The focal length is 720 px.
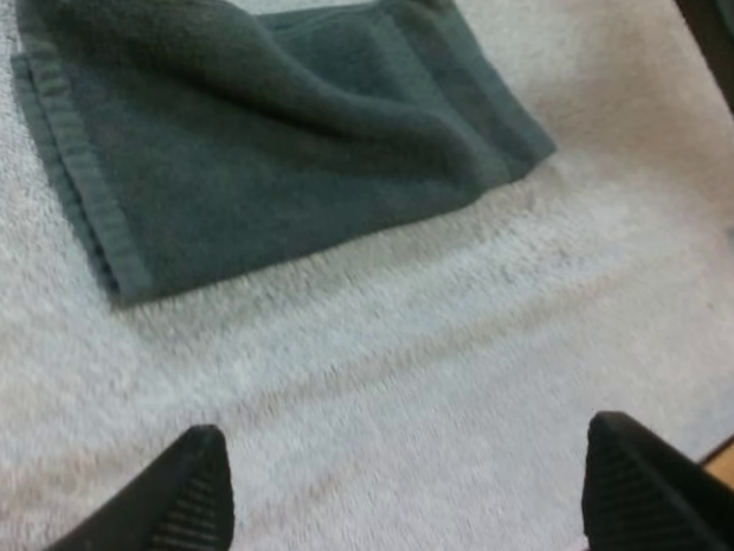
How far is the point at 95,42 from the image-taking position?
0.334 meters

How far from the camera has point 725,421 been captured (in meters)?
0.465

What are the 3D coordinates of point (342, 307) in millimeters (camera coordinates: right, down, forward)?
(-12, 16, 355)

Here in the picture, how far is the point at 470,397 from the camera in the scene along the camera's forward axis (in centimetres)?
37.4

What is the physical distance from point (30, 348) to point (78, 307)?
2.4 centimetres

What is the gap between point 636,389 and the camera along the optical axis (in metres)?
0.434

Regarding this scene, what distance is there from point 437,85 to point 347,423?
206 mm

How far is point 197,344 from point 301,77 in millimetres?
154

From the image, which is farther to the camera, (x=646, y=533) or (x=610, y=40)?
(x=610, y=40)

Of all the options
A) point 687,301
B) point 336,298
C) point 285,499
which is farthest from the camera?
point 687,301

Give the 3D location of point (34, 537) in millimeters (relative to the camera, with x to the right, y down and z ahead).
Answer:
(-120, 94, 262)

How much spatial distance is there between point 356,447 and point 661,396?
0.709 feet

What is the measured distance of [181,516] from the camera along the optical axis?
0.083m

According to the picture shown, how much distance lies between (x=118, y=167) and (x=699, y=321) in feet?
1.243

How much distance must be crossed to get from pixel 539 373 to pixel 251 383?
0.554 ft

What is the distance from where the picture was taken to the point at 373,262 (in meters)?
0.373

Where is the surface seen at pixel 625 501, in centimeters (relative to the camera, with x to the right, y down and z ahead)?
(3.2, 2.8, 9.0)

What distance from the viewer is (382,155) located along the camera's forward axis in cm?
39.1

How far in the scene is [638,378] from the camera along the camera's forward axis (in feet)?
1.439

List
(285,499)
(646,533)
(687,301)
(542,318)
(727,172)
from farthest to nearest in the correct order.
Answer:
(727,172) → (687,301) → (542,318) → (285,499) → (646,533)

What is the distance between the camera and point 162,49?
0.342 meters

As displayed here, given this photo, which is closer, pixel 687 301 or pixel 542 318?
pixel 542 318

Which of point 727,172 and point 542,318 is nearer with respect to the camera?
point 542,318
